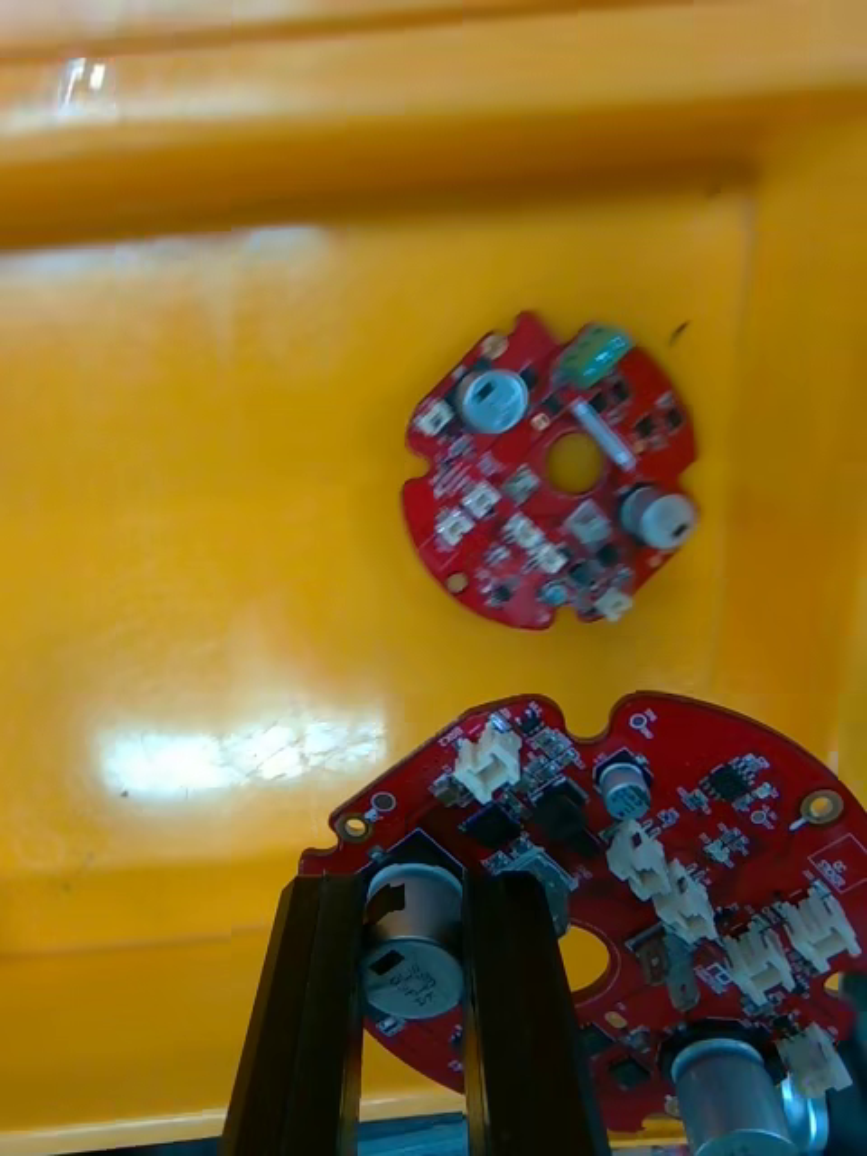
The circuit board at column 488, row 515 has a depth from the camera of 20.8 cm.
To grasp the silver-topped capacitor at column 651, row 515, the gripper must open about 1.5 cm.
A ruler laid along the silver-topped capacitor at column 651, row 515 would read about 2.1 cm.
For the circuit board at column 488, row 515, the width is 9.0 cm.
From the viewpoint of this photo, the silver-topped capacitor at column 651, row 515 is 20.2 cm away.
